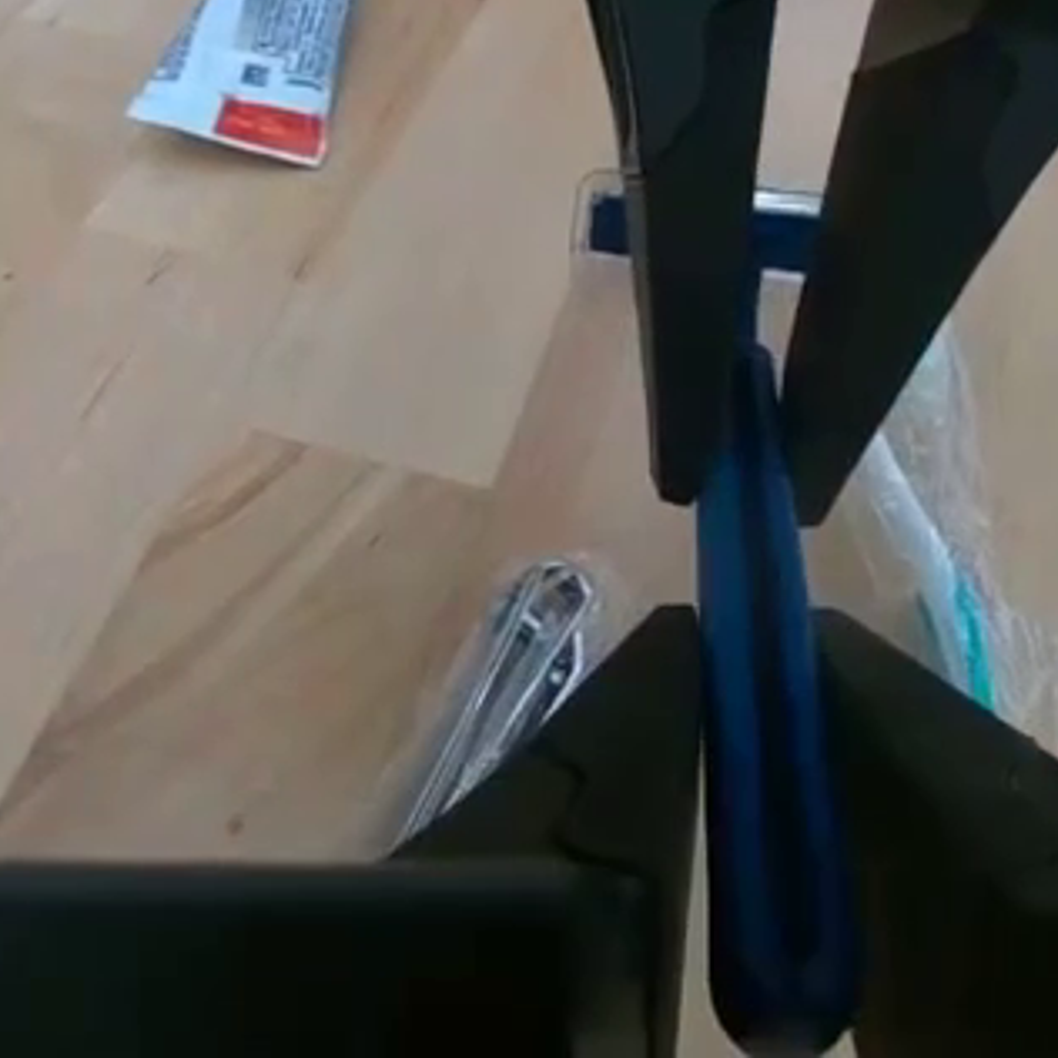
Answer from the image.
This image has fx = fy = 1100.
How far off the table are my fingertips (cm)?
5.3 cm.
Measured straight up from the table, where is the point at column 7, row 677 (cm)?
0.0 cm.
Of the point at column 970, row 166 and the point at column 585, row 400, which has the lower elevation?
The point at column 585, row 400.
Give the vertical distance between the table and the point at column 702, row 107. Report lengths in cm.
8.9 cm.
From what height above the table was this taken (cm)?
15.1 cm.
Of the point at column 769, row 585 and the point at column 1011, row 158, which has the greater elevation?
The point at column 1011, row 158.
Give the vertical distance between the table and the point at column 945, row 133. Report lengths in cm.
8.8 cm.
